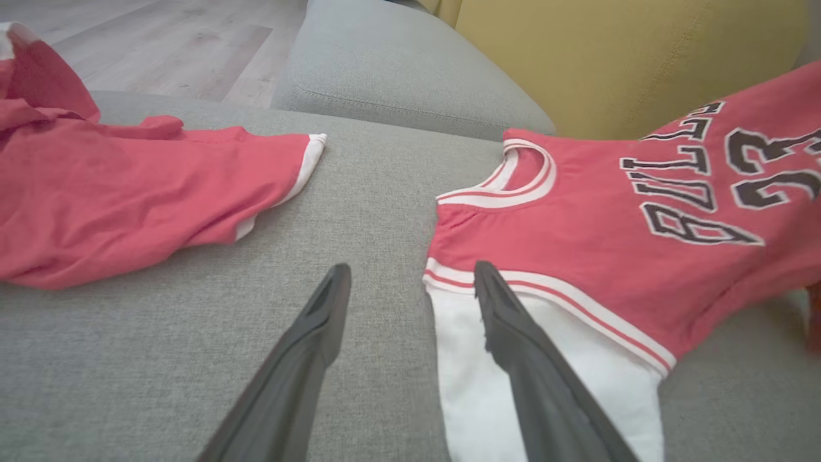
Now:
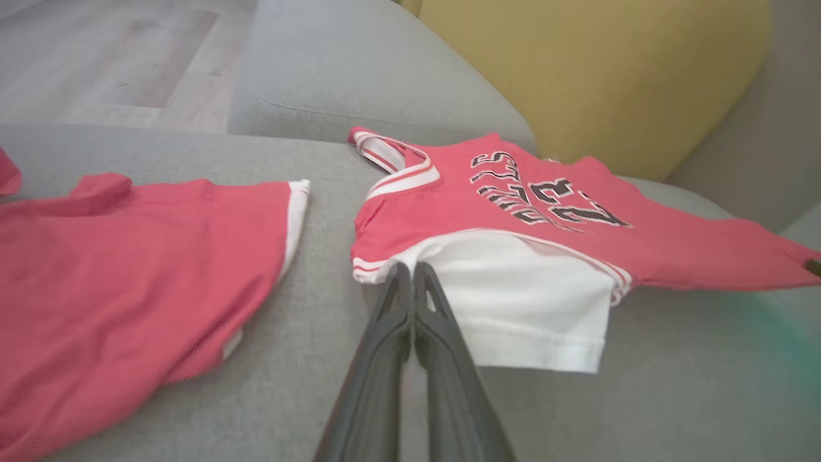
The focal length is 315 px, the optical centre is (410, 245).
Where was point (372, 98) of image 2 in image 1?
[397, 89]
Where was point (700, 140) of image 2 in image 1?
hidden
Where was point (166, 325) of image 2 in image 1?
[195, 206]
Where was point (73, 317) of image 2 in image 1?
[127, 194]
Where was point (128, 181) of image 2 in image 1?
[180, 122]
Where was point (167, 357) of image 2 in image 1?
[193, 224]
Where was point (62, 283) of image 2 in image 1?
[122, 174]
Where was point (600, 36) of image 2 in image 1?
[623, 33]
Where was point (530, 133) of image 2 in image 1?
[552, 128]
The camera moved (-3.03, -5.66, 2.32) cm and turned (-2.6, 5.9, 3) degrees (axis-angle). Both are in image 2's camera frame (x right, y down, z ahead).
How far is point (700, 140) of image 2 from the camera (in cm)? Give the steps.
In image 1: hidden, so can't triangulate
Depth ~ 63.5 cm
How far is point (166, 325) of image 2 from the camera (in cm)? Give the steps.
In image 1: (195, 206)
Lens distortion: small
Without the rotation = (195, 206) rotated by (2.6, -5.9, -3) degrees = (140, 201)
Parallax in y = 201 - 325 = -124 px
Pixels from centre = 201 - 245 = -44 px
Depth = (focal length * move down - pixels from centre * move ahead) / parallax = (315 * (-5.66) - (-44) * 2.32) / (-124) = (-1782.9 - (-102.08)) / (-124) = -1680.82 / (-124) = 13.6 cm
